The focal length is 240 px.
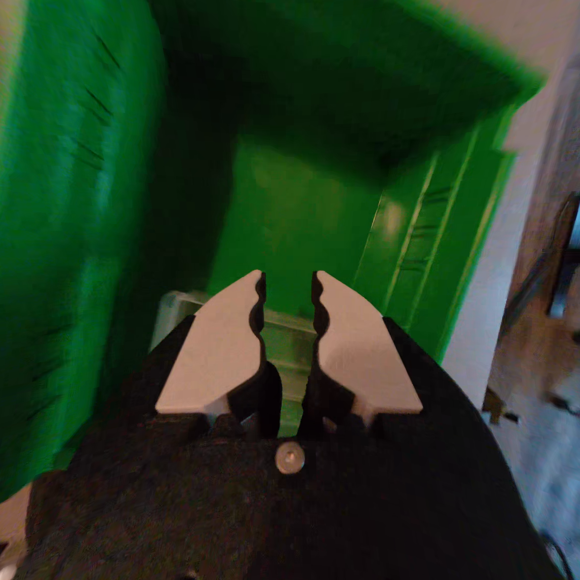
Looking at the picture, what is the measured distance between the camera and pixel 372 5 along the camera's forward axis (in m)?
0.106

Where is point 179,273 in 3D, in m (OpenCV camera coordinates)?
(-0.089, -0.013, 0.198)

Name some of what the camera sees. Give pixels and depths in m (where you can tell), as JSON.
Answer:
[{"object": "green bin", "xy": [297, 203], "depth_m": 0.205}, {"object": "clear ribbed drawer", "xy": [289, 345]}]

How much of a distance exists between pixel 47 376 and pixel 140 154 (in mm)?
143

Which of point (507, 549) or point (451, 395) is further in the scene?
point (451, 395)

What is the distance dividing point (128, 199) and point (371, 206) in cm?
18.7

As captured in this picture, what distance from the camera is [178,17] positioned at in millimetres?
133

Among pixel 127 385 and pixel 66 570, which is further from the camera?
pixel 127 385

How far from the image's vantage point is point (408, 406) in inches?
2.51

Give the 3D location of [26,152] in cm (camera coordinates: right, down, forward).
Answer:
(-10.0, -5.2, 9.3)

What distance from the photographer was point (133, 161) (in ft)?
0.506

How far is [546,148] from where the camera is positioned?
1.054 m

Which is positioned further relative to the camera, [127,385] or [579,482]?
[579,482]

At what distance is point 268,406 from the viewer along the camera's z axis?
16.7 cm

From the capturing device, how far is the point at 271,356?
0.221 meters

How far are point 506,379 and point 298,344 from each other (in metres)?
1.464

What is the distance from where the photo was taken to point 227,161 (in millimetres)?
190

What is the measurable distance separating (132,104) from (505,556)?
218mm
